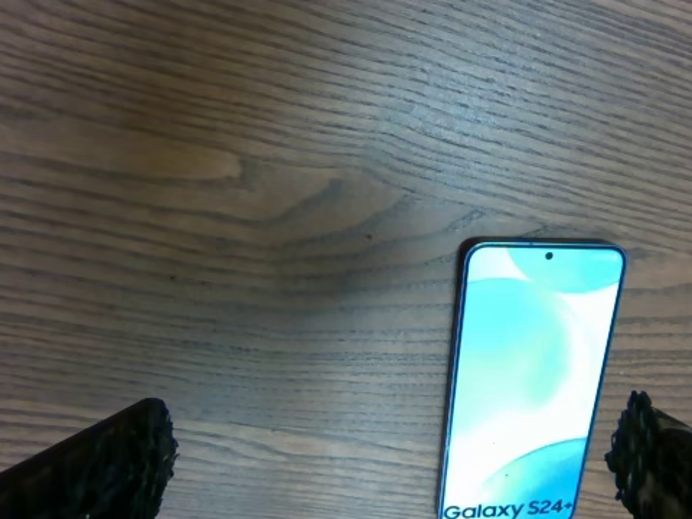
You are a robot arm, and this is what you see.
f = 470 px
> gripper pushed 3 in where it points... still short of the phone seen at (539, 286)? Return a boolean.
True
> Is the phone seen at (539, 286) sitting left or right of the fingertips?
Easy: right.
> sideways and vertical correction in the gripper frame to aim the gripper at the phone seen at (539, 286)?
Shift 2.4 in right and 1.1 in down.
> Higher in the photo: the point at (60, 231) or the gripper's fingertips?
In the photo, the point at (60, 231) appears higher than the gripper's fingertips.
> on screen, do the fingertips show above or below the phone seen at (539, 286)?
In the image, the fingertips are below the phone seen at (539, 286).
